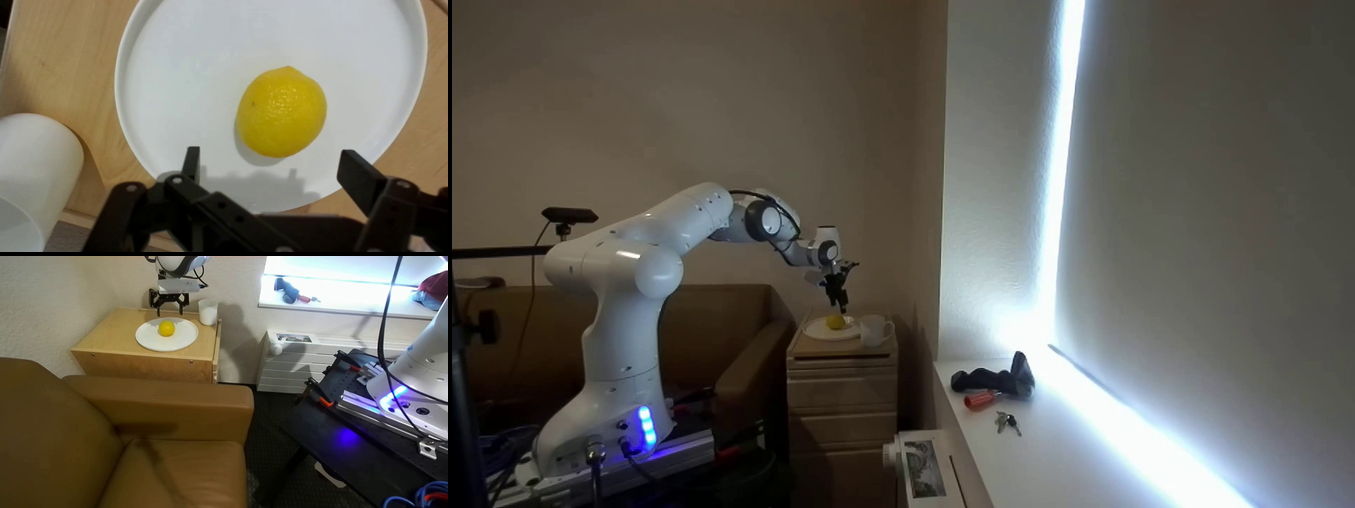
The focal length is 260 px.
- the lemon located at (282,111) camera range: 18.2 cm
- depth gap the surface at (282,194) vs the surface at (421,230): 16.6 cm
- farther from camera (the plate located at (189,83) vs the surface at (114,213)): the plate located at (189,83)
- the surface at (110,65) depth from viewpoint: 21.1 cm
